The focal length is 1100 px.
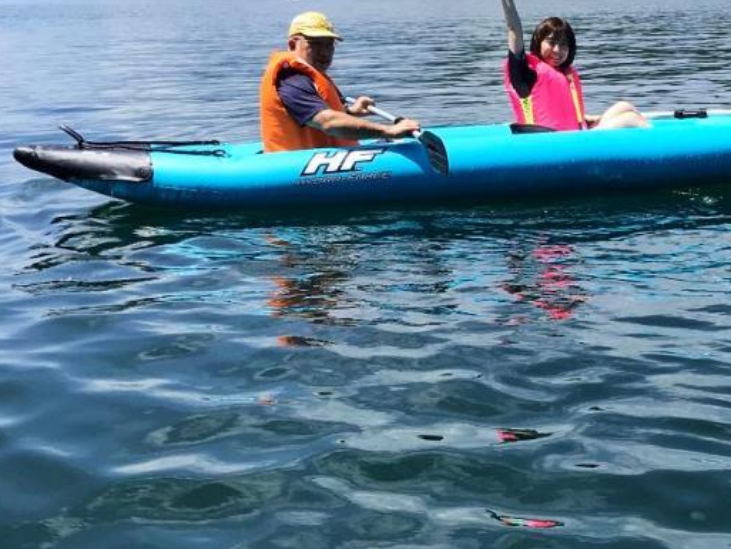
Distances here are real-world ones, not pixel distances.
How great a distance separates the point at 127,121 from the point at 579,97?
1011 centimetres

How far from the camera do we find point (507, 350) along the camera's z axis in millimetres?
6434

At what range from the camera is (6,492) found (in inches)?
206

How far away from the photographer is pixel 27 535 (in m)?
4.80

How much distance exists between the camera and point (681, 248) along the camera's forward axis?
8527 mm

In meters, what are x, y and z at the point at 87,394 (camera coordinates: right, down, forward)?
(-1.47, 0.62, 6.34)

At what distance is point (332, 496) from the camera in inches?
189

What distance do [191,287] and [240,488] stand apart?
3.60m

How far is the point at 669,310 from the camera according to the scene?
6.95 metres

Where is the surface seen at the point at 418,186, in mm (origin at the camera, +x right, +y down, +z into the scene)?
(496, -825, 10268)

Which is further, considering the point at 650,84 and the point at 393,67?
the point at 393,67

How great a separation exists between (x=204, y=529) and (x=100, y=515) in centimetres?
50

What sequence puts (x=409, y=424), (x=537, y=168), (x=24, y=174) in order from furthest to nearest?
(x=24, y=174)
(x=537, y=168)
(x=409, y=424)

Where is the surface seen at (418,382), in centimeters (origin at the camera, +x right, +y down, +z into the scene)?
(29, 57, 603)

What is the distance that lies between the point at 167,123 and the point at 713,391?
14057mm

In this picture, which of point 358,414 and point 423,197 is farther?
point 423,197

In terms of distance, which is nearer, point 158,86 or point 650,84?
point 650,84

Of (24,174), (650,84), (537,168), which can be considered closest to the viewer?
(537,168)

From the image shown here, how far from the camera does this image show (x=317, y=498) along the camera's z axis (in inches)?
189

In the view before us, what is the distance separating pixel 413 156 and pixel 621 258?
102 inches

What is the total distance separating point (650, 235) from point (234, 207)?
3907 mm

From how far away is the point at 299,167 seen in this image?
1028cm

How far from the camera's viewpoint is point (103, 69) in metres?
31.6
